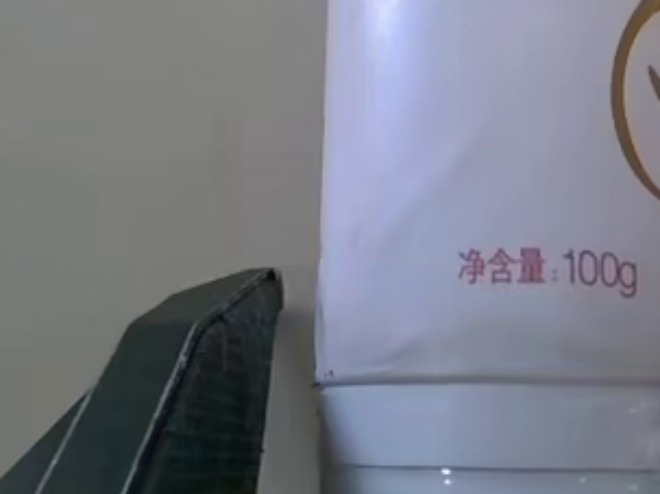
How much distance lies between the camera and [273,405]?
10.4cm

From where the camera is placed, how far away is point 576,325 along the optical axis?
7.7 cm

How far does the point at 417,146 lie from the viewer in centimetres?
8.5

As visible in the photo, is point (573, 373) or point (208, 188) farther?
point (208, 188)

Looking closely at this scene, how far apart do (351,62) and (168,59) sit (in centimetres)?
4.0

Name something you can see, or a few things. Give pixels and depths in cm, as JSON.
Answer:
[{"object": "white tube", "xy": [512, 90], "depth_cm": 8.2}]

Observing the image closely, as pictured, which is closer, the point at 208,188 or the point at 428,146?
the point at 428,146

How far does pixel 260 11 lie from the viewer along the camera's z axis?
122mm

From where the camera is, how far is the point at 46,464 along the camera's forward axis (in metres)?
0.067

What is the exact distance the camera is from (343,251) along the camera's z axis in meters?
0.089

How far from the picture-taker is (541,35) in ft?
0.272

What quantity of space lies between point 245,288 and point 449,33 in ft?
0.118

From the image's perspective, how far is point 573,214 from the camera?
3.12 inches

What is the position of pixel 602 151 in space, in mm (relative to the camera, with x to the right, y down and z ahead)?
(26, -9, 81)

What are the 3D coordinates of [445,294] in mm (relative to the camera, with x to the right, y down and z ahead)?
(11, 4, 81)

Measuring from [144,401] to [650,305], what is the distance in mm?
46

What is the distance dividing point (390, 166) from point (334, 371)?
0.84 inches
